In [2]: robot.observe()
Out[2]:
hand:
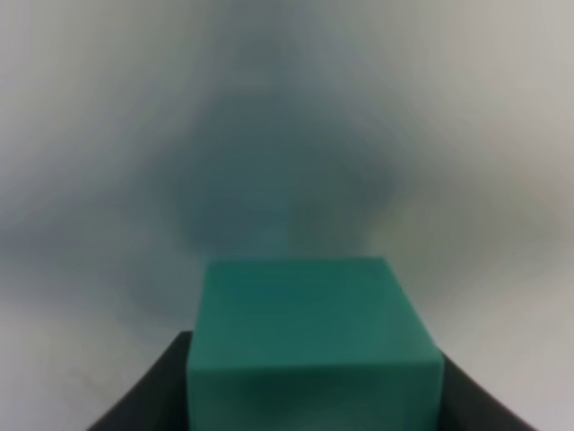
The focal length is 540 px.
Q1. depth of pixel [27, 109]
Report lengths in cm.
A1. 12.5 cm.

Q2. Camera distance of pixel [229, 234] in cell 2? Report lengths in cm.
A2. 14.3 cm.

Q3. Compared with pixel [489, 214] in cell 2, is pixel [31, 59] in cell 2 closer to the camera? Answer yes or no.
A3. Yes.

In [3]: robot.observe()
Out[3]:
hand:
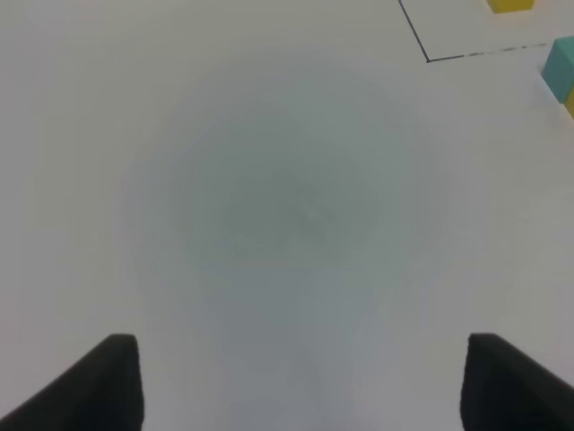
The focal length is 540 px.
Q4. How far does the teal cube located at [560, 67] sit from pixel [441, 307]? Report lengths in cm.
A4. 26.4 cm.

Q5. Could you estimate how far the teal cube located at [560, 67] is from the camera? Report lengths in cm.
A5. 48.8 cm.

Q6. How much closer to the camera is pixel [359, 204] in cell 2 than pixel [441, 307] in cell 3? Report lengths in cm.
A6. 23.0 cm.

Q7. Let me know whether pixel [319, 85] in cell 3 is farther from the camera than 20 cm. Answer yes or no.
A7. Yes.

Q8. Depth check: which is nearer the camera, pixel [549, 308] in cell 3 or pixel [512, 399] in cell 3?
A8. Pixel [512, 399] in cell 3.

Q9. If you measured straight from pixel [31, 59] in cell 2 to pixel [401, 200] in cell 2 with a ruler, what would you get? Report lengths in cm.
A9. 9.4 cm.

